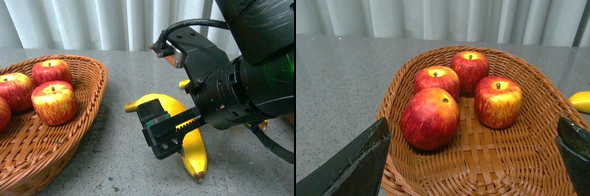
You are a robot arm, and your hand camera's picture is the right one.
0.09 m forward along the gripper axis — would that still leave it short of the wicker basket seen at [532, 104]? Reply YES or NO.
YES
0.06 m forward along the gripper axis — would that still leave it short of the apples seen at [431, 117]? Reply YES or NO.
YES
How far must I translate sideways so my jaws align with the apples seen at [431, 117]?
left by 0.031 m
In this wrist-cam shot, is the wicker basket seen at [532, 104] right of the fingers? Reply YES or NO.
YES
